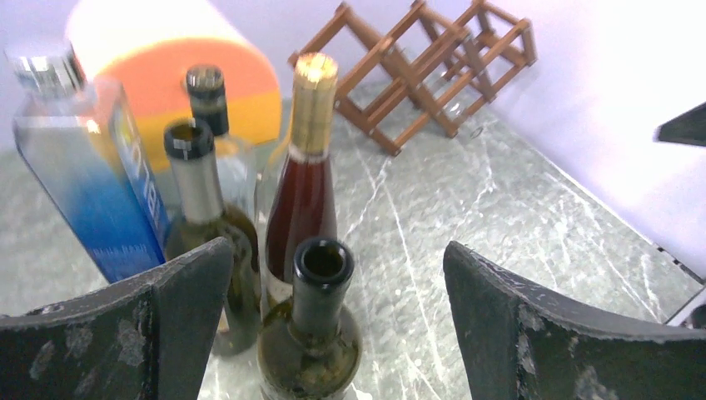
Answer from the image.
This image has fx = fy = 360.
- What's the spacing between the jaw tips and the wine bottle near (206, 221)? Tell me briefly.
- Looks like 149 mm.
